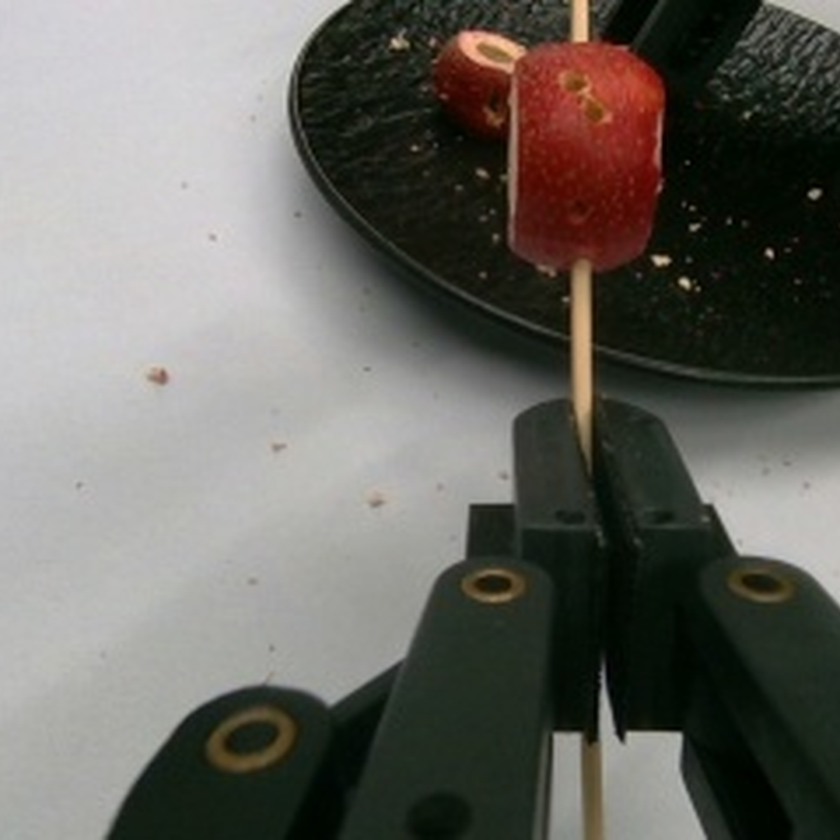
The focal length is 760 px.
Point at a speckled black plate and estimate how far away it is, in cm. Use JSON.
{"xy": [827, 274], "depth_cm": 20.1}
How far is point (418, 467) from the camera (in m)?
0.16
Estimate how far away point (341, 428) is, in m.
0.16
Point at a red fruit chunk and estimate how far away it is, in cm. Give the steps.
Position in the image: (589, 92)
Opposite edges: (512, 155), (659, 155)
Size in pixels = 659 − 512 = 147 px
Actual size ≈ 1.9 cm
Distance = focal length × actual size / size in pixels = 760 × 1.9 / 147 = 9.8 cm
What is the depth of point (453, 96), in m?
0.21
